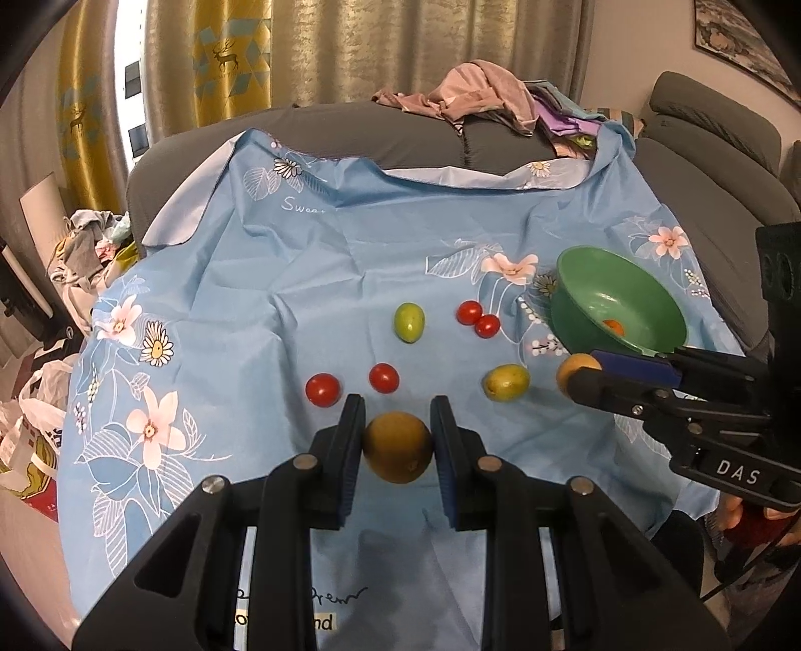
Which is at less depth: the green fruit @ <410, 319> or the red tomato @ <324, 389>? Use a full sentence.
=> The green fruit @ <410, 319> and the red tomato @ <324, 389> differ in depth, and the closer of them is the red tomato.
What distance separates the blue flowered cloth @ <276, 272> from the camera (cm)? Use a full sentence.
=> The estimated depth of the blue flowered cloth @ <276, 272> from the camera is 39.4 centimeters.
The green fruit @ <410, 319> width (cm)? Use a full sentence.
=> The width of the green fruit @ <410, 319> is 3.2 centimeters.
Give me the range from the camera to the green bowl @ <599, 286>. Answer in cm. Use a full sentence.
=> The camera is separated from the green bowl @ <599, 286> by 39.6 centimeters.
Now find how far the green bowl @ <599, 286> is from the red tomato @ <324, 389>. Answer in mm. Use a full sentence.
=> The real-world distance between the red tomato @ <324, 389> and the green bowl @ <599, 286> is approximately 411 millimeters.
